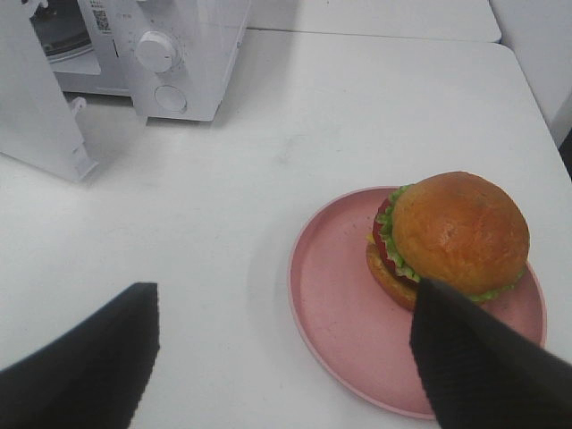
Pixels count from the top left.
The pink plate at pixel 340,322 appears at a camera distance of 0.373 m.
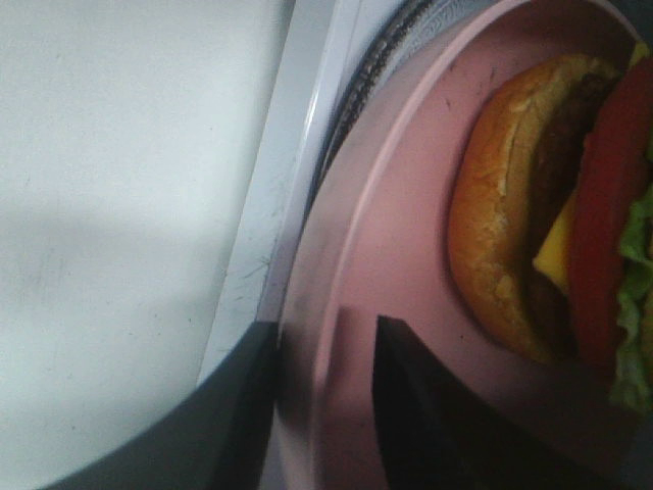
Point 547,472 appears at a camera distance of 0.062 m.
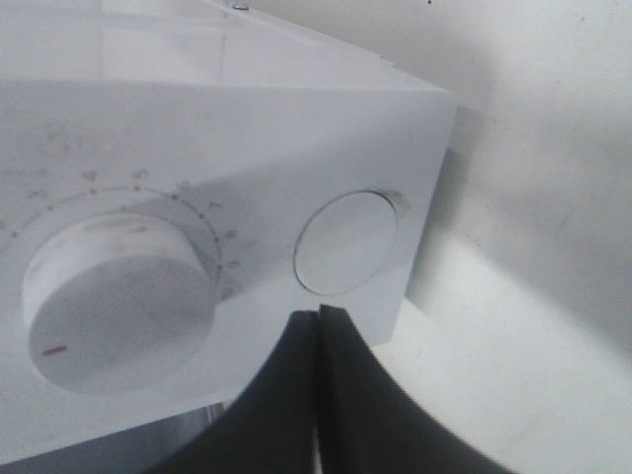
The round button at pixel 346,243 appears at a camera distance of 0.146 m.
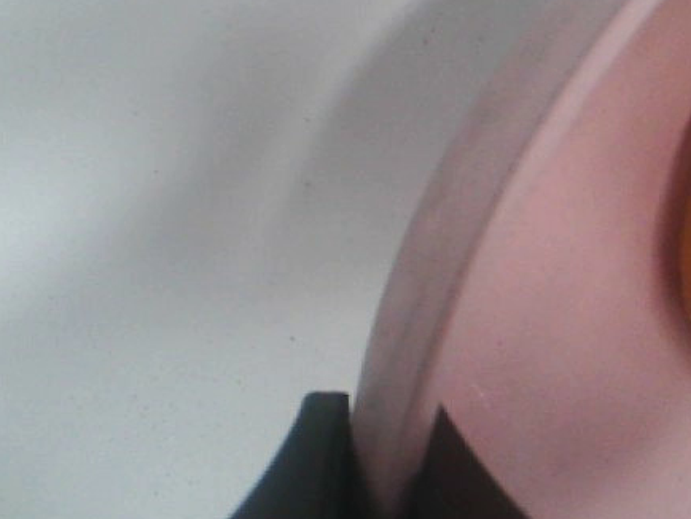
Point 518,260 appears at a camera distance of 0.114 m.
